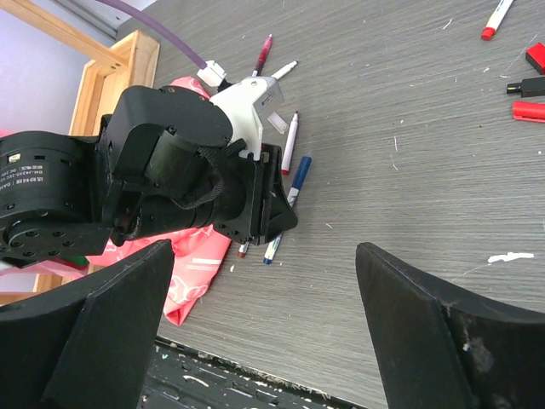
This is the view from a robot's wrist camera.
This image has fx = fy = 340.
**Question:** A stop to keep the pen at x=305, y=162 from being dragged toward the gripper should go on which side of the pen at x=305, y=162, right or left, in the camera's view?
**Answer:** Left

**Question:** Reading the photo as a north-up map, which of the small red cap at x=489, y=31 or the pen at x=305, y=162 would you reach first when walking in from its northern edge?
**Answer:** The small red cap

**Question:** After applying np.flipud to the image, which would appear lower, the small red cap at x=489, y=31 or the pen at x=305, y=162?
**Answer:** The small red cap

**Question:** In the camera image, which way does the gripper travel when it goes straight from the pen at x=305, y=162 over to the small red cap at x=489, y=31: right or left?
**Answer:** Right

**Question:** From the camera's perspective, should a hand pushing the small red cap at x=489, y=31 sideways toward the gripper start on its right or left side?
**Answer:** Right

